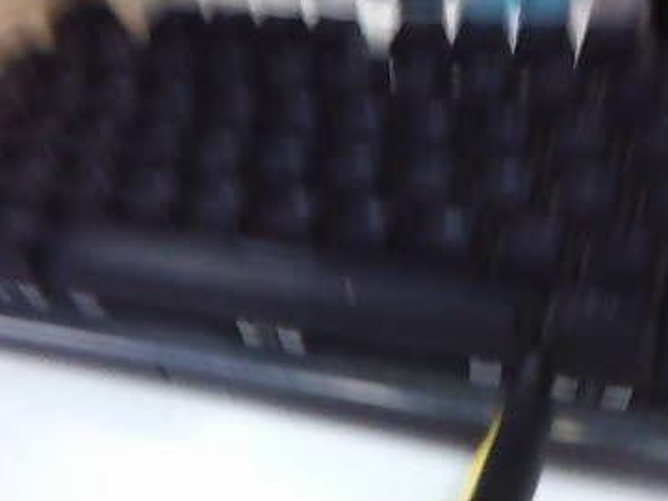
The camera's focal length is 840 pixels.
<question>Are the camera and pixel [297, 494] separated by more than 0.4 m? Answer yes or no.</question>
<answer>no</answer>
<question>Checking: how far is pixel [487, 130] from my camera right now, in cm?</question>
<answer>about 21.2 cm</answer>
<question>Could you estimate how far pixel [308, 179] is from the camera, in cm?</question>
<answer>about 21.0 cm</answer>
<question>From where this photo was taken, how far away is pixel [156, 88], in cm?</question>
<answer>about 25.2 cm</answer>
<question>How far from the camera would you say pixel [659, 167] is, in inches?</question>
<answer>about 7.5 in</answer>
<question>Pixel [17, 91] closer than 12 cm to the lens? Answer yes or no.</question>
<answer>no</answer>
